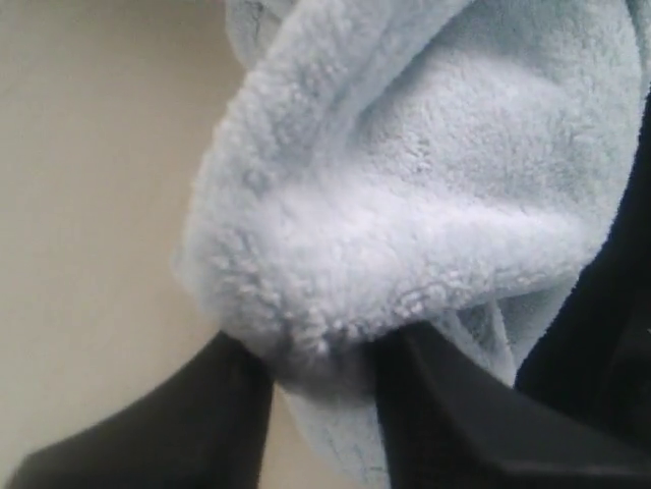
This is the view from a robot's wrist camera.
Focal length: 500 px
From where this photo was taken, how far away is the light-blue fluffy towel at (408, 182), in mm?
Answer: 107 millimeters
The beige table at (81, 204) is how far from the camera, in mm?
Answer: 165 millimeters
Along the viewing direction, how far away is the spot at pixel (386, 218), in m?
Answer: 0.102 meters
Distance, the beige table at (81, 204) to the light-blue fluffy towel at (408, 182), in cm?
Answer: 11.3 centimeters
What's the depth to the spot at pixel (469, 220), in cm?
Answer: 10.7 centimeters
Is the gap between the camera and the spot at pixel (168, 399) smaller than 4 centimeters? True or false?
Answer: false
